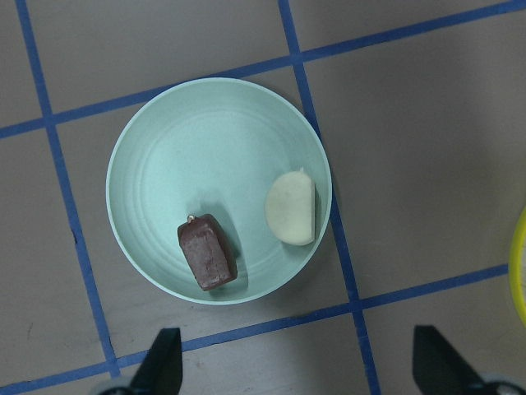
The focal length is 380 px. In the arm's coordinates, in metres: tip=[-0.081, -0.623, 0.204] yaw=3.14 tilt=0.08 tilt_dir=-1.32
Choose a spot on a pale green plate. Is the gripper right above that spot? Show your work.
Pale green plate: pixel (207, 147)
Spot straight below the gripper: (283, 255)
Offset right in the image ≈ -0.070 m
Offset up in the image ≈ 0.101 m
Image right, in the arm's axes = (cos(yaw), sin(yaw)) = (cos(3.14), sin(3.14)) = (-1.000, 0.002)
Image up, in the arm's axes = (-sin(yaw), cos(yaw)) = (-0.002, -1.000)
Move = offset right × image right + offset up × image up = -0.070 × (-1.000, 0.002) + 0.101 × (-0.002, -1.000) = (0.070, -0.101) m
Target = tip + move = (-0.081, -0.623) + (0.070, -0.101) = (-0.011, -0.724) m
Length of the move = √(0.070² + (-0.101)²) = 0.123 m
Lined up (within 0.02 m)? 0.123 ≥ 0.02, so no
